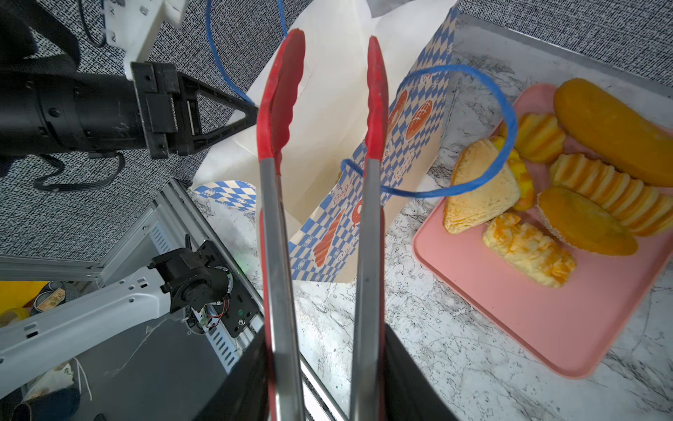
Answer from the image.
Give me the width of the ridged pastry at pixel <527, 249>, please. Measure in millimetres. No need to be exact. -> Approximately 60 millimeters.
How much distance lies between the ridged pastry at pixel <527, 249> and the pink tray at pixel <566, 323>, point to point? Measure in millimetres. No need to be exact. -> They're about 114 millimeters apart.
